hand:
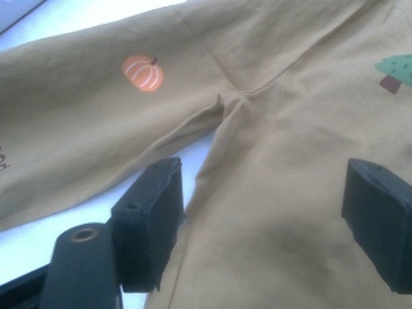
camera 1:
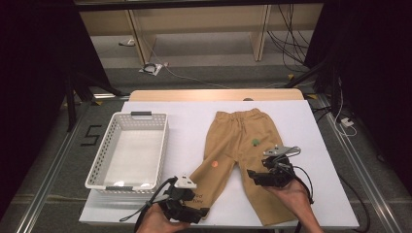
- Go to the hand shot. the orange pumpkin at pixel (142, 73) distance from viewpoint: 7.5 inches
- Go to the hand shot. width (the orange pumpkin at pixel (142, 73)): 1.0 inches
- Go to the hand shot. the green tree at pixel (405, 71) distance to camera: 6.9 inches
